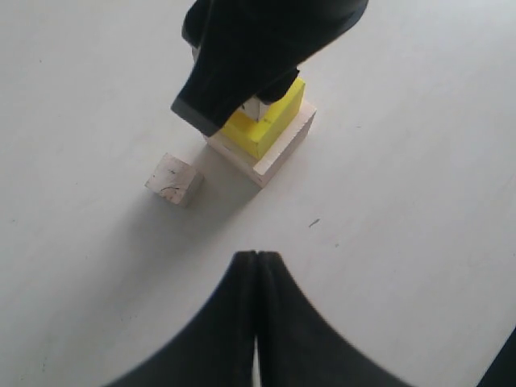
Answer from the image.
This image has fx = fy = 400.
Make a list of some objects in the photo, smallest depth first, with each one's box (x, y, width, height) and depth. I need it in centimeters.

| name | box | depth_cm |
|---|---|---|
| wooden block | [239, 97, 31, 26] | 24.8 |
| yellow block | [221, 77, 84, 83] | 28.8 |
| wooden block | [206, 101, 110, 87] | 34.5 |
| wooden block | [145, 153, 58, 54] | 38.8 |

